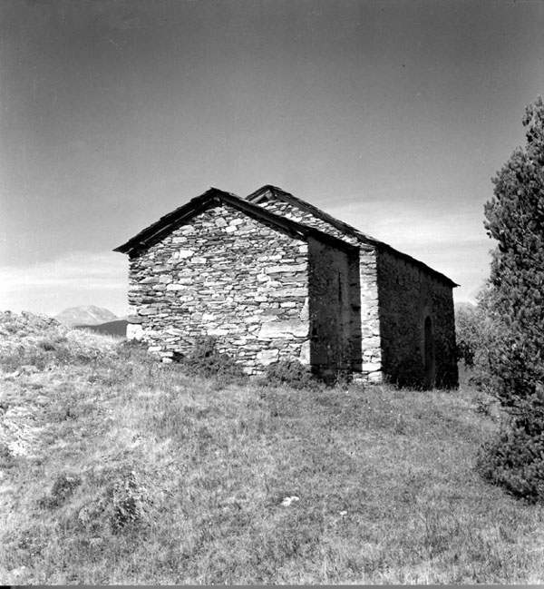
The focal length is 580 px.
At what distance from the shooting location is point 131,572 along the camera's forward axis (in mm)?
6949

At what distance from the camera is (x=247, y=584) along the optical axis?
6.37 m

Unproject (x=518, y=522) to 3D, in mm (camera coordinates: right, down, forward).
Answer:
(3124, 2888, 7355)

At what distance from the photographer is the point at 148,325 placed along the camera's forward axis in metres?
16.9

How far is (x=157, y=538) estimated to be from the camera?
7613 mm

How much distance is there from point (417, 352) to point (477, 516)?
45.6ft

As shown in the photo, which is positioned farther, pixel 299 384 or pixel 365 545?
pixel 299 384

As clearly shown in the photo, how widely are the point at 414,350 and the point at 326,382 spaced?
6.07 m

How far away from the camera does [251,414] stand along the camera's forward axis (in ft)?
38.7

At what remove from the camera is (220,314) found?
16.3 m

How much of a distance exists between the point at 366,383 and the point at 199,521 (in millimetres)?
10188

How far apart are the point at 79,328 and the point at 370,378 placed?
427 inches

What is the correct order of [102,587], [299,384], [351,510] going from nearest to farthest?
[102,587] → [351,510] → [299,384]

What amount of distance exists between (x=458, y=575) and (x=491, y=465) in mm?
3021

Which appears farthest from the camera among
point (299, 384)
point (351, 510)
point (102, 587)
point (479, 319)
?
point (479, 319)

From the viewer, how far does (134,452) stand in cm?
995

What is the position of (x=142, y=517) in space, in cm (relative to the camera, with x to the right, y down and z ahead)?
(-182, 314, 815)

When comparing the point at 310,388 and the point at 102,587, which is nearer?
the point at 102,587

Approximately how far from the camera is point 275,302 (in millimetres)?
15672

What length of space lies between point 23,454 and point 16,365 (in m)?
4.33

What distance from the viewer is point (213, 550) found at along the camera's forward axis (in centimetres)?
712

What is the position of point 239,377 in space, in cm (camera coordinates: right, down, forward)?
(-86, 222, 1545)
